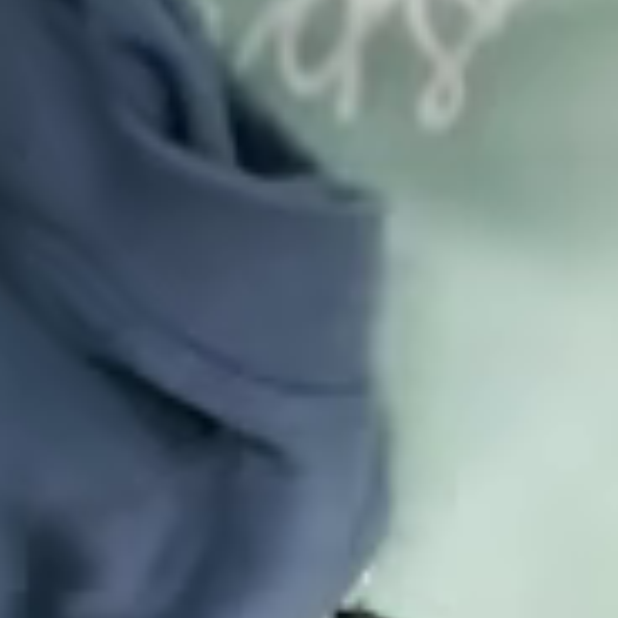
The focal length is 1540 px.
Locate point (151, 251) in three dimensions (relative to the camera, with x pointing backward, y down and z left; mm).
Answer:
(-181, -7, 18)

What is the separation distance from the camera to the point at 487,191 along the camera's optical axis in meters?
0.18

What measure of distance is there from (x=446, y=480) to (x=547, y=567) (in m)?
0.02

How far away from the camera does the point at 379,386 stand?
20.2 centimetres

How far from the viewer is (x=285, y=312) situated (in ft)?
0.61

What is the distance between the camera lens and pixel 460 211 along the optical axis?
0.610 ft

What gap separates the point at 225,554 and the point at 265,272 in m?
0.04

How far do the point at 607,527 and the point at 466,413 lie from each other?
0.070 ft

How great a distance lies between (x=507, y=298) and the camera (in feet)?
0.62

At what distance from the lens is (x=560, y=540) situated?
199 millimetres

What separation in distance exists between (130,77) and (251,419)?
43 mm

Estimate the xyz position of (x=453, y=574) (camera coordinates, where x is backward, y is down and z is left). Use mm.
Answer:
(-209, 35, -19)

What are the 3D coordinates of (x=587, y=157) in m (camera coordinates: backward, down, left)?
(-0.176, -0.016, -0.030)

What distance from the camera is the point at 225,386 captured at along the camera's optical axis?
18.6cm

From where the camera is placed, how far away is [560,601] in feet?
0.66

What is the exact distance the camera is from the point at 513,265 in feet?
0.61
